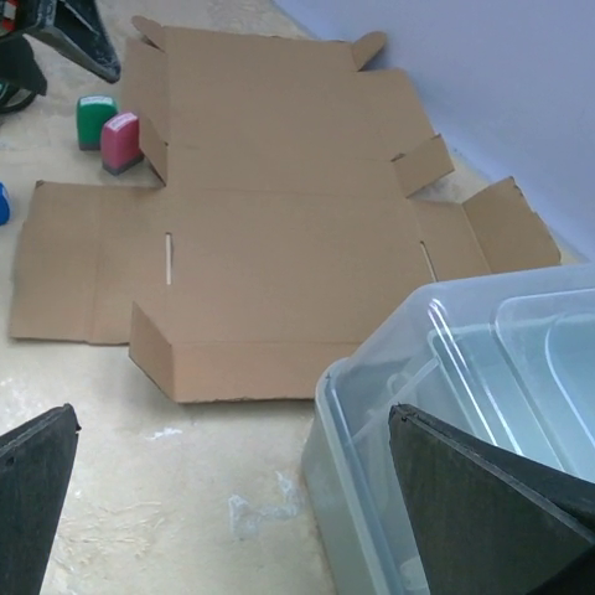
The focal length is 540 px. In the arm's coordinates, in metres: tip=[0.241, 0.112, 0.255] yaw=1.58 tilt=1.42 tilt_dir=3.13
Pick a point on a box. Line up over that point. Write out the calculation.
Box: at (575, 362)
Going straight down, the gripper lands at: (179, 557)
Error right in the image ≈ 0.142 m
Error up in the image ≈ 0.040 m
Image right, in the arm's axes = (cos(yaw), sin(yaw)) = (cos(1.58), sin(1.58)) = (-0.009, 1.000)
Image up, in the arm's axes = (-sin(yaw), cos(yaw)) = (-1.000, -0.009)
Move = error right · image right + error up · image up = 0.142 · (-0.009, 1.000) + 0.040 · (-1.000, -0.009) = (-0.041, 0.142) m
New position = tip + move = (0.241, 0.112) + (-0.041, 0.142) = (0.200, 0.254) m
Length of the move = √((-0.041)² + 0.142²) = 0.148 m
Lined up to begin with (within 0.02 m)? 0.148 ≥ 0.02, so no
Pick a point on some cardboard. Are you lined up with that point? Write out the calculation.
Cardboard: at (239, 269)
Going straight down, the gripper lands at: (179, 557)
Error right in the image ≈ 0.039 m
Error up in the image ≈ 0.244 m
Image right, in the arm's axes = (cos(yaw), sin(yaw)) = (cos(1.58), sin(1.58)) = (-0.009, 1.000)
Image up, in the arm's axes = (-sin(yaw), cos(yaw)) = (-1.000, -0.009)
Move = error right · image right + error up · image up = 0.039 · (-0.009, 1.000) + 0.244 · (-1.000, -0.009) = (-0.244, 0.037) m
New position = tip + move = (0.241, 0.112) + (-0.244, 0.037) = (-0.003, 0.149) m
Length of the move = √((-0.244)² + 0.037²) = 0.247 m
Lined up (within 0.02 m)? 0.247 ≥ 0.02, so no
